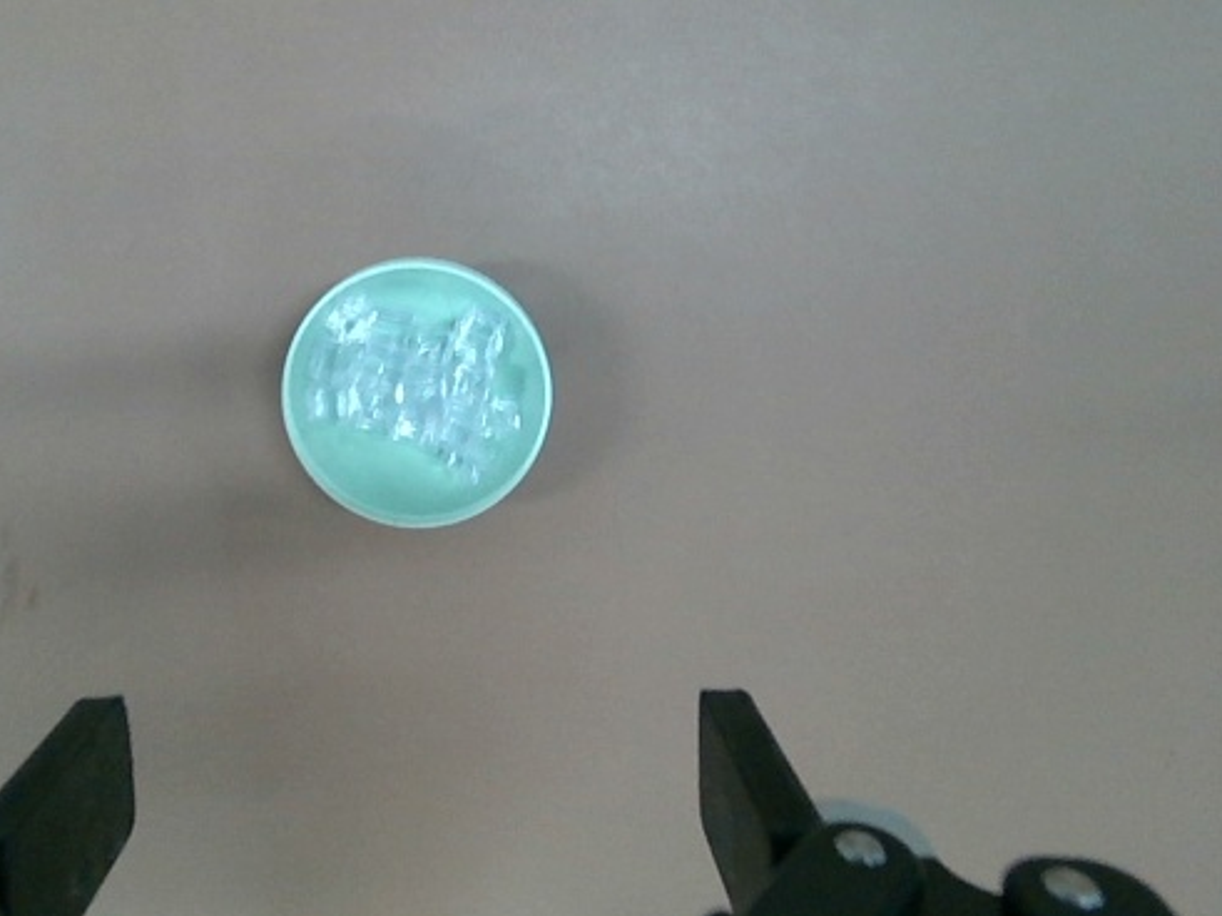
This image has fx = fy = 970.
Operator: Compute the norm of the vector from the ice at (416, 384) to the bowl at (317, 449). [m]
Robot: I'd say 0.062 m.
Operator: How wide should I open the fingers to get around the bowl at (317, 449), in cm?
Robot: I'd say 13.6 cm.
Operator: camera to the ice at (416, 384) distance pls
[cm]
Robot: Approximately 51.0 cm.
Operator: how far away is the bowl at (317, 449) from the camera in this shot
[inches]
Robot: The camera is 19.6 in from the bowl at (317, 449).
